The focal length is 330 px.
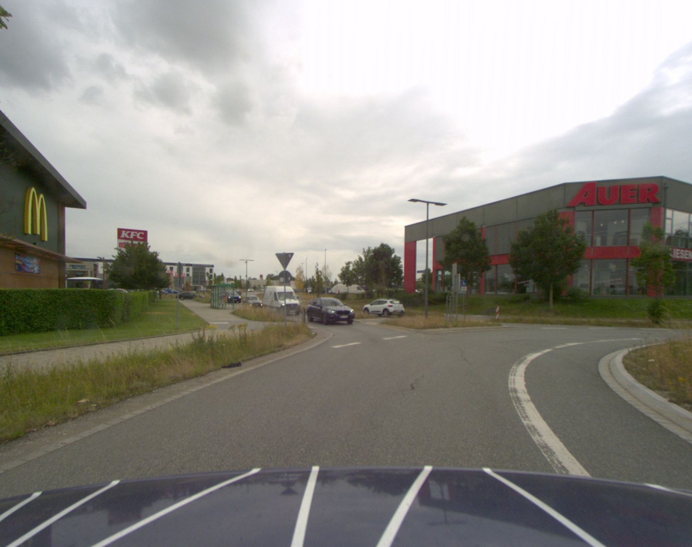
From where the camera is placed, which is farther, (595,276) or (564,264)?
(595,276)

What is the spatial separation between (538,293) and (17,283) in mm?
42081

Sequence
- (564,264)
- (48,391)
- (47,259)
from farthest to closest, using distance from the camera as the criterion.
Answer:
(564,264) → (47,259) → (48,391)

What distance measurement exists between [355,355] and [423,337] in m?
5.31

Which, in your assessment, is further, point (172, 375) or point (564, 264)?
point (564, 264)

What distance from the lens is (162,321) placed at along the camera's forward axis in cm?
1831

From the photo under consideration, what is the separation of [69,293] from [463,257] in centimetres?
3419

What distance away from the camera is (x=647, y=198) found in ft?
107

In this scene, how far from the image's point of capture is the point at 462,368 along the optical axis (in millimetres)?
7577

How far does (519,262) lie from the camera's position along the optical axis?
29.8m

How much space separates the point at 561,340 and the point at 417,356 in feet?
23.5

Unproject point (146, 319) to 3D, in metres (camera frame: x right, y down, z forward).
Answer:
(-12.01, 2.77, 18.71)

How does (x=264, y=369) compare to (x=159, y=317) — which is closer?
(x=264, y=369)

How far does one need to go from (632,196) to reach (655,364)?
111ft

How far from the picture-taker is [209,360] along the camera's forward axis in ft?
24.4

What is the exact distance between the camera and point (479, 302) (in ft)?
117

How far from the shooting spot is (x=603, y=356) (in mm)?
9466

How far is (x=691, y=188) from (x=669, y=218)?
4.68m

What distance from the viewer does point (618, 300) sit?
3026cm

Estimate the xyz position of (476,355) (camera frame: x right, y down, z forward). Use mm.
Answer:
(3534, 2298, 9424)

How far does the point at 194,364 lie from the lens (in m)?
7.23

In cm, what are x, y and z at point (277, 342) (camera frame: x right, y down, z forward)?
(-252, 246, 1156)

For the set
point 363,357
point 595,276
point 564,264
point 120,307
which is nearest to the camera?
point 363,357
